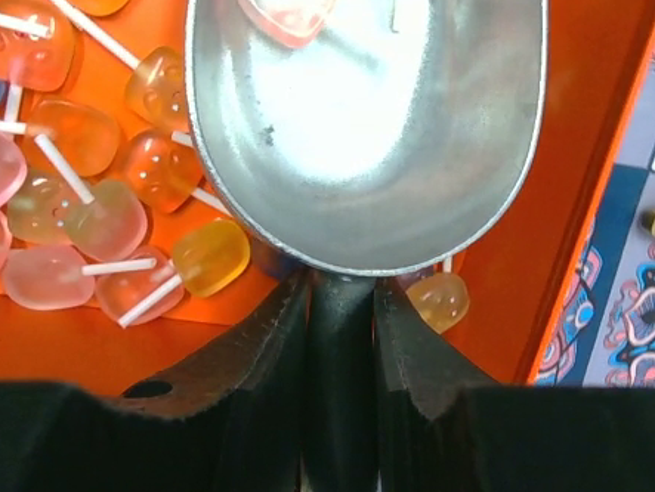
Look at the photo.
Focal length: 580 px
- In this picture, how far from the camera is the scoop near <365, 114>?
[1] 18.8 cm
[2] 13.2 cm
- 2
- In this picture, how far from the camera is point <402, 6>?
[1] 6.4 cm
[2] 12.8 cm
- 2
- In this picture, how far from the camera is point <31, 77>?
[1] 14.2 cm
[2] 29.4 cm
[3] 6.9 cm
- 1
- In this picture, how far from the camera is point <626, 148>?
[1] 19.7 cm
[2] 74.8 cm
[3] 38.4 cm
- 1
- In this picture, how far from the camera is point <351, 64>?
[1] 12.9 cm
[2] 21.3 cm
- 1
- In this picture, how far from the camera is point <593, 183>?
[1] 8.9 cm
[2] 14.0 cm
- 2
